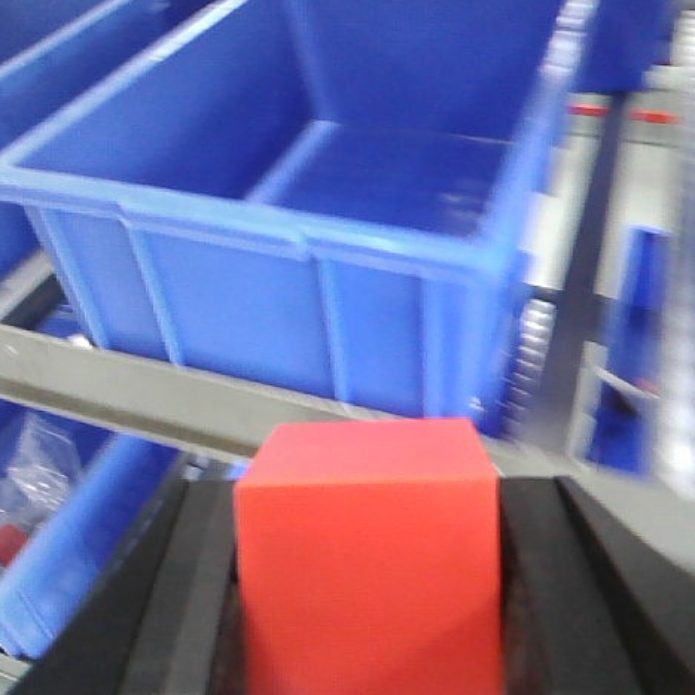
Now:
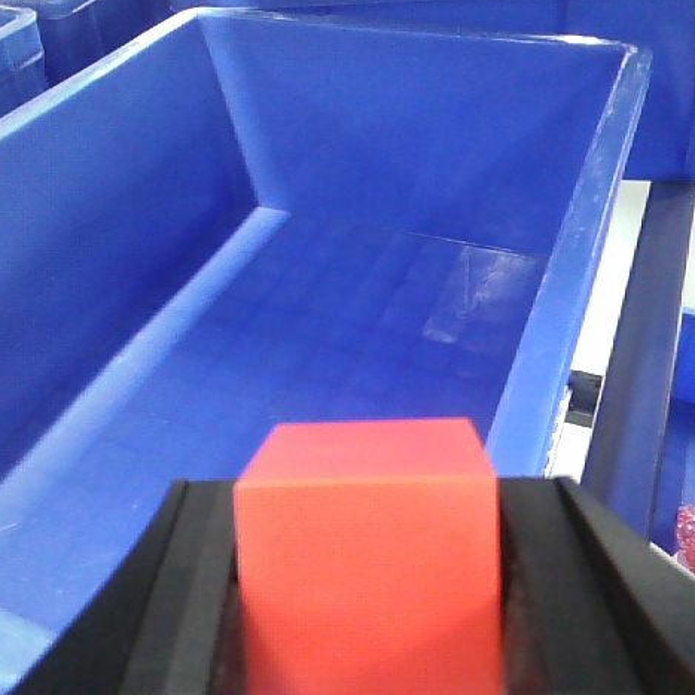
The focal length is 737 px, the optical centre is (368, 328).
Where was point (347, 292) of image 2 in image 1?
[391, 170]
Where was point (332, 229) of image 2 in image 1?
[375, 132]
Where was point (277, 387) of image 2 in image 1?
hidden
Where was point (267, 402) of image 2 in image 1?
hidden
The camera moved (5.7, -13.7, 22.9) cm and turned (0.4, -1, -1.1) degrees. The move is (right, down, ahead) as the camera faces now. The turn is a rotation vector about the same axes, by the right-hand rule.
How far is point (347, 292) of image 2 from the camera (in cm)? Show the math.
In image 1: (391, 170)
Lens distortion: small
Corrected for the turn = (391, 170) rotated by (-0.4, 1, 1.1) degrees = (407, 176)
Parallax in y = 176 - 292 = -116 px
Pixels from centre = 176 - 328 = -152 px
Depth = (focal length · move down - pixels from centre · move ahead) / parallax = (737 · (-13.7) - (-152) · 22.9) / (-116) = (-10096.9 - (-3480.8)) / (-116) = -6616.1 / (-116) = 57.0 cm
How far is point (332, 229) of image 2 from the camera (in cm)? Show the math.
In image 1: (375, 132)
Lens distortion: small
Corrected for the turn = (375, 132) rotated by (-0.4, 1, 1.1) degrees = (392, 138)
Parallax in y = 138 - 229 = -91 px
Pixels from centre = 138 - 328 = -190 px
Depth = (focal length · move down - pixels from centre · move ahead) / parallax = (737 · (-13.7) - (-190) · 22.9) / (-91) = (-10096.9 - (-4351)) / (-91) = -5745.9 / (-91) = 63.1 cm
